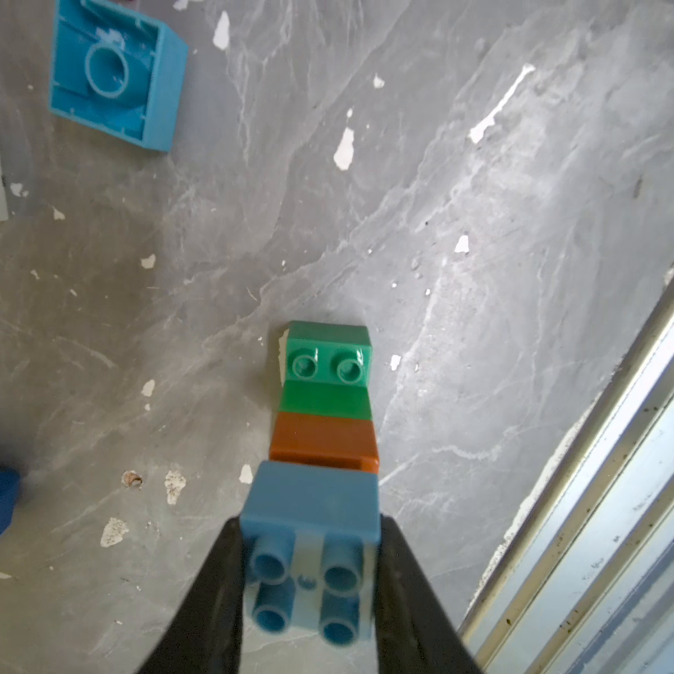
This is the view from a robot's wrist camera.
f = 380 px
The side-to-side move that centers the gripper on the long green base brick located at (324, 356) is 0.9 cm right.
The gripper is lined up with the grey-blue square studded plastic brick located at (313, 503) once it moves 0.3 cm right and 1.5 cm up.
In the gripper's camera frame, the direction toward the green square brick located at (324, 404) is up.
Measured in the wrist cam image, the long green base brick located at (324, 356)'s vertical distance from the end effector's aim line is 1.8 cm up.
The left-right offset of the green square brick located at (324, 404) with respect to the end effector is 0.8 cm right.
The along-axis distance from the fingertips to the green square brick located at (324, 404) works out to 3.8 cm.
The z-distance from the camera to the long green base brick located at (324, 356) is 13.5 cm.
